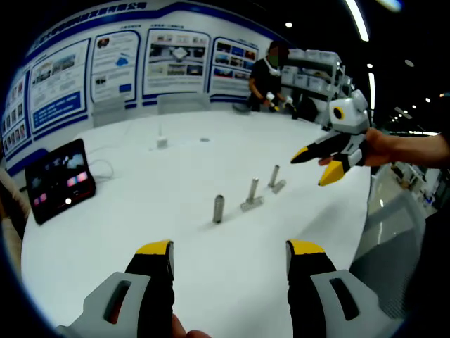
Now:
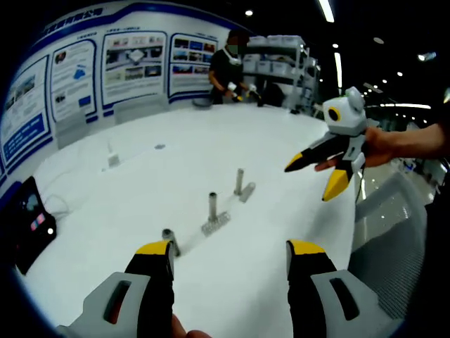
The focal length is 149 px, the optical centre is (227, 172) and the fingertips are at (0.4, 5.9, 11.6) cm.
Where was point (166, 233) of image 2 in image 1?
[220, 198]
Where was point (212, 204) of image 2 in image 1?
[252, 188]
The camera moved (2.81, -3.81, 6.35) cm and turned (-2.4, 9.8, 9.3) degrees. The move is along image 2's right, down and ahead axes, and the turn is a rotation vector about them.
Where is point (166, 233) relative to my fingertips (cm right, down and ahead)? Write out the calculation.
Same point in image 1: (220, 198)
Lens distortion: too large to triangulate
Depth by eye ≈ 15.7 cm
Right of the camera ≈ -7.2 cm
Down from the camera ≈ 7.2 cm
Offset = (right, down, depth) - fingertips = (-7.2, 7.2, 15.7) - (0.4, 5.9, 11.6) = (-7.6, 1.3, 4.1) cm
Between the fingers? no
